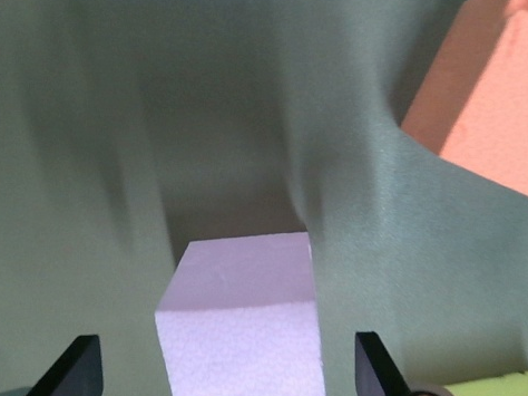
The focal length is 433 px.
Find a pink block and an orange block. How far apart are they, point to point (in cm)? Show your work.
Pink block: at (245, 347), depth ≈ 15.0 cm
Orange block: at (521, 118), depth ≈ 13.0 cm
Difference across the image ≈ 11.4 cm
Depth difference = 15.0 − 13.0 = 2.0 cm
Straight-line distance = √(difference across the image² + depth difference²) = √(11.4² + 2.0²) = 11.6 cm
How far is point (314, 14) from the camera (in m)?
0.185
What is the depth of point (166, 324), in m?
0.151
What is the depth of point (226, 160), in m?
0.204
